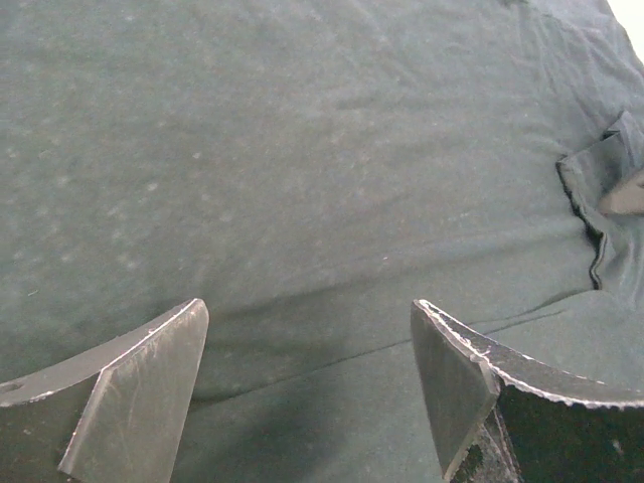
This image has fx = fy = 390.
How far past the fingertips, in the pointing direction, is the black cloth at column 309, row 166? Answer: Approx. 3.1 inches.
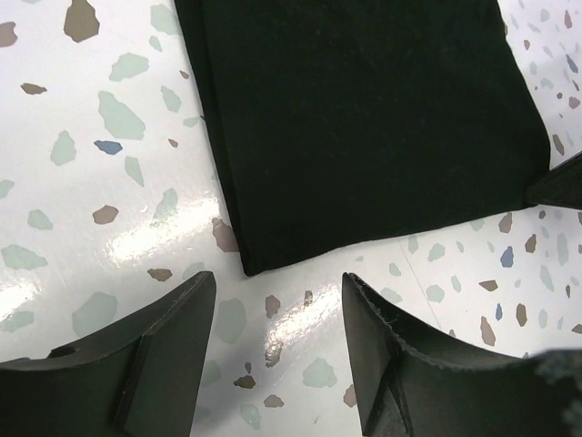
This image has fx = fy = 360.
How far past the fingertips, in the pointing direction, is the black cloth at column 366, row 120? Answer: Approx. 4.4 inches.
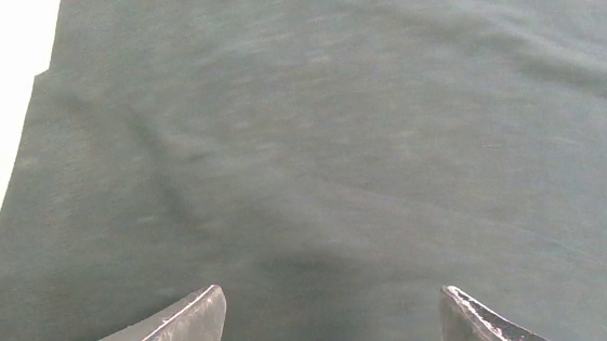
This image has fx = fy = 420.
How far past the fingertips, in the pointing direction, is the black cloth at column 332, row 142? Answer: Approx. 3.4 inches.
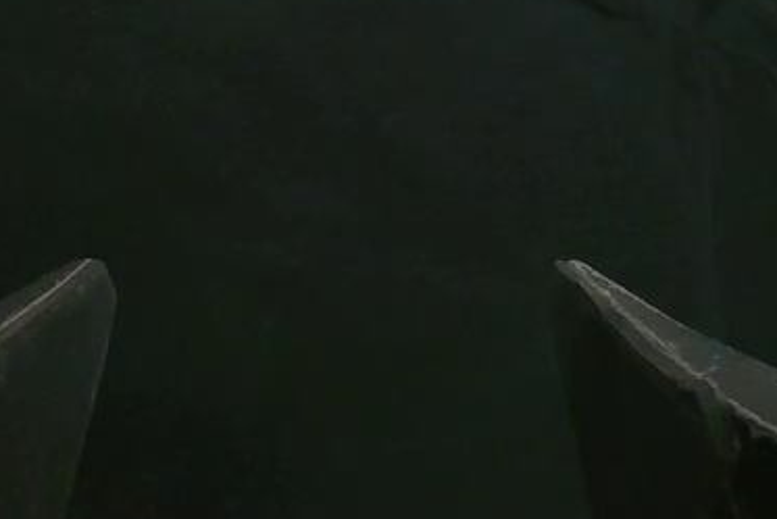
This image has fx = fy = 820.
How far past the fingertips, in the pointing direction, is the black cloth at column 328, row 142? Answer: Approx. 4.7 inches.
